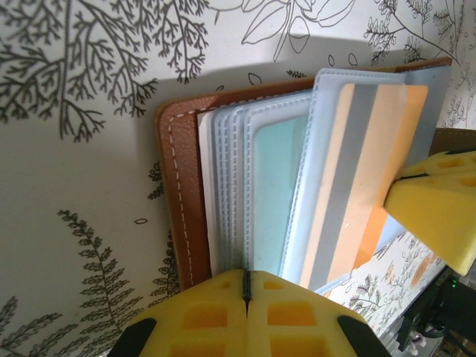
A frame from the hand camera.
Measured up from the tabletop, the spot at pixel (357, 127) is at 16 mm.
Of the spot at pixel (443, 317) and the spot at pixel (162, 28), the spot at pixel (162, 28) is lower.
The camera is 65 mm above the tabletop.
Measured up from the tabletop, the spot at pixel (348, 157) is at 15 mm.
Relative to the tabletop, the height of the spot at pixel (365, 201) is 15 mm.
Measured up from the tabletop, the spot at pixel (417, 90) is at 18 mm.
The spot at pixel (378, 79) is 16 mm above the tabletop.
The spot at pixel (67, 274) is 0 mm above the tabletop.
